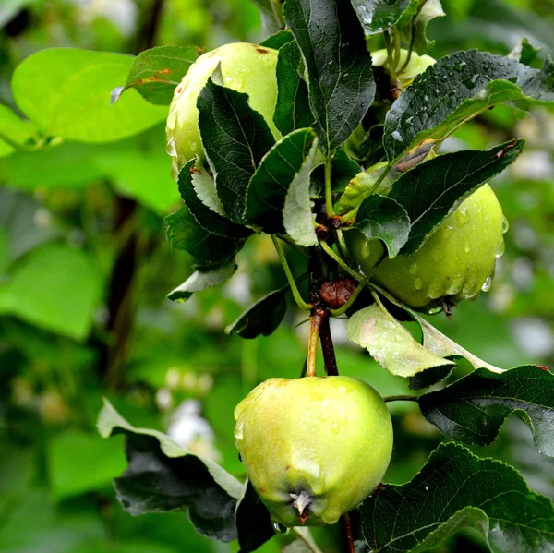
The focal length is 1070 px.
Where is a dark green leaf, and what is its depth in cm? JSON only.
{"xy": [172, 479], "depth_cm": 44.5}
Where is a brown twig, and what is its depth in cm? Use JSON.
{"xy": [328, 348], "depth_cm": 37.9}
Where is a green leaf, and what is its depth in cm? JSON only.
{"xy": [81, 96], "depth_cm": 51.3}
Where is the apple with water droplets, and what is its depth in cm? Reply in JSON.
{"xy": [314, 446], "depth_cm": 34.0}
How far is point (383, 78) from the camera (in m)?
0.41
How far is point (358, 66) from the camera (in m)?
0.37
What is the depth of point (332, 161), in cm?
37.5
